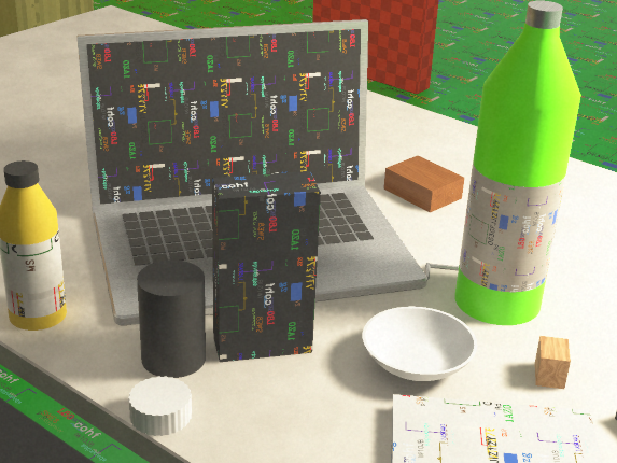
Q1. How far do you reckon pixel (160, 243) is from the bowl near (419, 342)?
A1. 30.8 centimetres

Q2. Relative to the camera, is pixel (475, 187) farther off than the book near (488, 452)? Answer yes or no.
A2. yes

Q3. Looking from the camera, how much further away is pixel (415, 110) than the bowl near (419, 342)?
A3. 50.0 centimetres

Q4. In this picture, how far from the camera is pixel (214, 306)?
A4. 94.8 centimetres

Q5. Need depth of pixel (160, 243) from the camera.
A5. 110.4 centimetres

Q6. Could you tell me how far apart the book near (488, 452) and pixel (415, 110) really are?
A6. 73.6 centimetres

